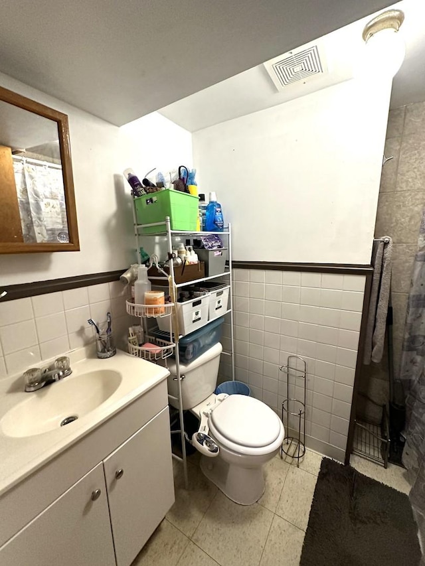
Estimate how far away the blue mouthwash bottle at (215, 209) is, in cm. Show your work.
Endpoints: (214, 192), (214, 231)
Physical size ≈ 25.4 cm
Size in pixels = 231 - 192 = 39 px
Focal length ≈ 230 px
Distance from the camera = focal length × physical size / size in pixels = 230 × 25.4 / 39 = 149.8 cm
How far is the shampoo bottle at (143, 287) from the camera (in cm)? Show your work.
Endpoints: (142, 264), (142, 305)
Physical size ≈ 20.0 cm
Size in pixels = 305 - 264 = 41 px
Distance from the camera = focal length × physical size / size in pixels = 230 × 20.0 / 41 = 112.2 cm
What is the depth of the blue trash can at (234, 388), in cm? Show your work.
Endpoints: (215, 389), (250, 391)
Physical size ≈ 25.3 cm
Size in pixels = √((250 - 215)² + (391 - 389)²) = 35 px
Distance from the camera = focal length × physical size / size in pixels = 230 × 25.3 / 35 = 166.3 cm
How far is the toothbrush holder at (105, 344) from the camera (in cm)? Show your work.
Endpoints: (105, 332), (105, 358)
Physical size ≈ 13.2 cm
Size in pixels = 358 - 332 = 26 px
Distance from the camera = focal length × physical size / size in pixels = 230 × 13.2 / 26 = 116.8 cm
